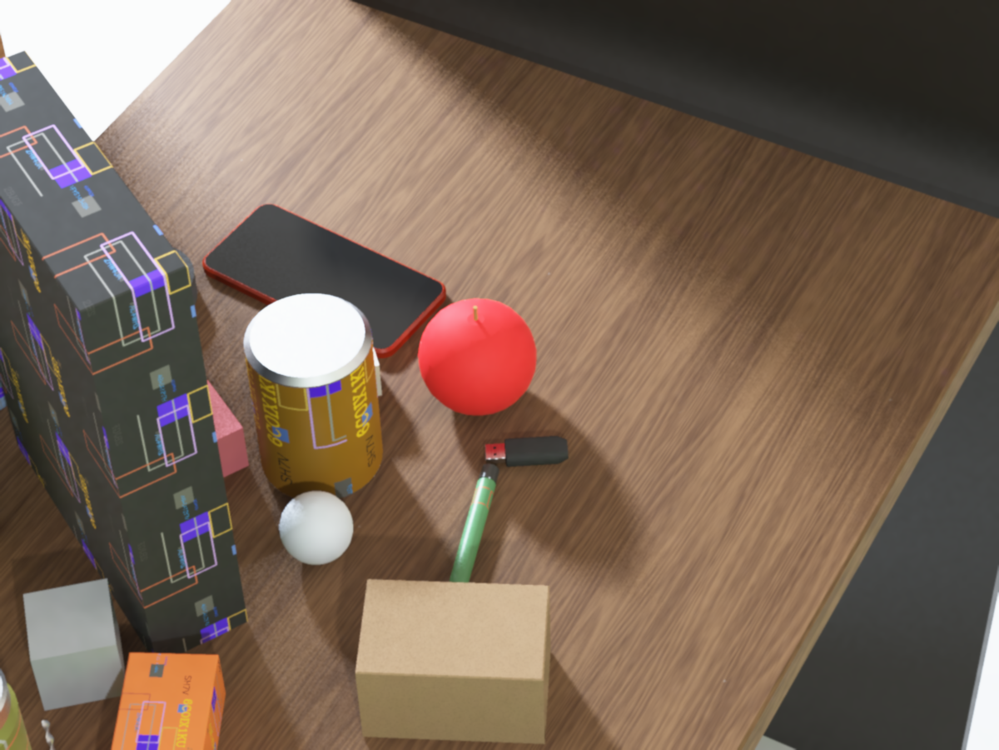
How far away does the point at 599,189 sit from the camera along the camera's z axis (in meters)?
1.629

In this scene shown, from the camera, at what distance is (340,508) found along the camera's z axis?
139.8cm

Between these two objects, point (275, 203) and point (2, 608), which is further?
point (275, 203)

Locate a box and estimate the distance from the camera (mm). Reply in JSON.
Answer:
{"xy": [454, 661], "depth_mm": 1294}

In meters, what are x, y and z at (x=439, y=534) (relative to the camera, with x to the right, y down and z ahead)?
(-0.036, 0.094, 1.431)

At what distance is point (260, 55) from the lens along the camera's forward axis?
1.734 meters

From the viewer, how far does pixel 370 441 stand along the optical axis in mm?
1432

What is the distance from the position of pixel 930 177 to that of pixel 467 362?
40.2 cm

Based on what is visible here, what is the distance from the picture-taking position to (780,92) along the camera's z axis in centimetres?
167.7

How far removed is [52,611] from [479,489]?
26.3 cm

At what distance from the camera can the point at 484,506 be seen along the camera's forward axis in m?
1.431

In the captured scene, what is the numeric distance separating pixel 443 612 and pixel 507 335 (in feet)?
0.686

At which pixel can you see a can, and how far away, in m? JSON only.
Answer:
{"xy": [315, 395], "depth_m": 1.375}

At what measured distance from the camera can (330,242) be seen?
1.590m

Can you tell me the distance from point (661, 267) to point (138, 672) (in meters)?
0.459

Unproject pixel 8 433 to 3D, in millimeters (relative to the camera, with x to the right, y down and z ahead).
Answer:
(-303, 36, 1494)

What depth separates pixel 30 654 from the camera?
1321 mm

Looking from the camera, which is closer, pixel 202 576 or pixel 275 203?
pixel 202 576

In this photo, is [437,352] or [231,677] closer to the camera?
[231,677]
